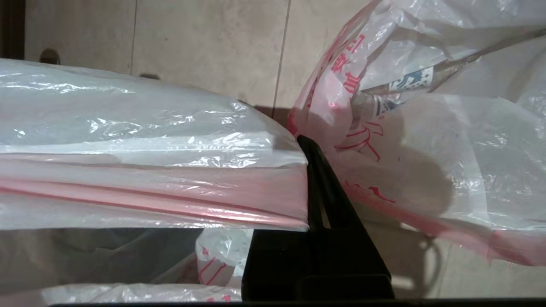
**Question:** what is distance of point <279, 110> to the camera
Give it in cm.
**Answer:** 43.6 cm.

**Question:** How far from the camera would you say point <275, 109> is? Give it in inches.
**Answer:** 17.2 in.

